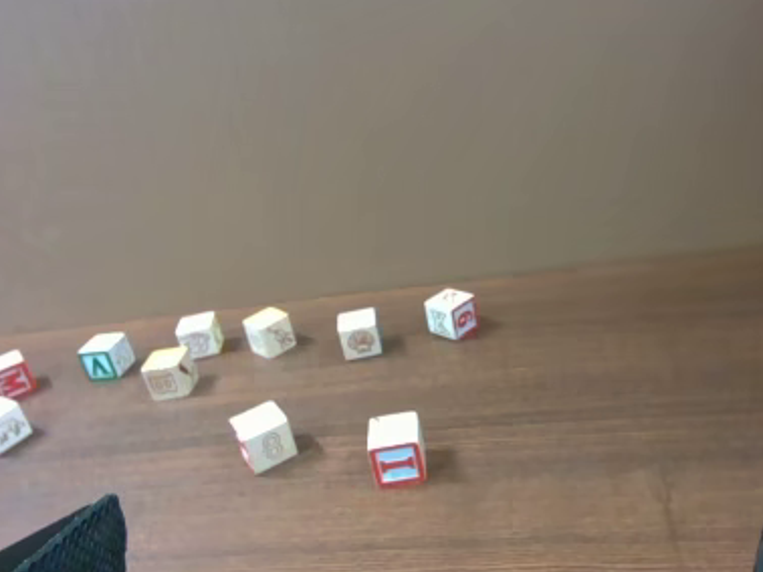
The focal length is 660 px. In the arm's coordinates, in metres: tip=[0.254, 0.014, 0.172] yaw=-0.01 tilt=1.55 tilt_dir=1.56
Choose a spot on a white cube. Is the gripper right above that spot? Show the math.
White cube: pixel (261, 427)
Going straight down, the gripper lands: below the image
Error right in the image ≈ -0.140 m
Error up in the image ≈ 0.264 m
Image right, in the arm's axes = (cos(yaw), sin(yaw)) = (cos(-0.01), sin(-0.01)) = (1.000, -0.010)
Image up, in the arm's axes = (-sin(yaw), cos(yaw)) = (0.010, 1.000)
Move = error right × image right + error up × image up = -0.140 × (1.000, -0.010) + 0.264 × (0.010, 1.000) = (-0.137, 0.265) m
New position = tip + move = (0.254, 0.014) + (-0.137, 0.265) = (0.117, 0.279) m
Length of the move = √((-0.137)² + 0.265²) = 0.298 m
Lined up (within 0.02 m)? 0.298 ≥ 0.02, so no
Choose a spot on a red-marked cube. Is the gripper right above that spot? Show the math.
Red-marked cube: pixel (396, 443)
Going straight down, the gripper lands: below the image
Error right in the image ≈ -0.051 m
Error up in the image ≈ 0.230 m
Image right, in the arm's axes = (cos(yaw), sin(yaw)) = (cos(-0.01), sin(-0.01)) = (1.000, -0.010)
Image up, in the arm's axes = (-sin(yaw), cos(yaw)) = (0.010, 1.000)
Move = error right × image right + error up × image up = -0.051 × (1.000, -0.010) + 0.230 × (0.010, 1.000) = (-0.049, 0.231) m
New position = tip + move = (0.254, 0.014) + (-0.049, 0.231) = (0.205, 0.245) m
Length of the move = √((-0.049)² + 0.231²) = 0.236 m
Lined up (within 0.02 m)? 0.236 ≥ 0.02, so no
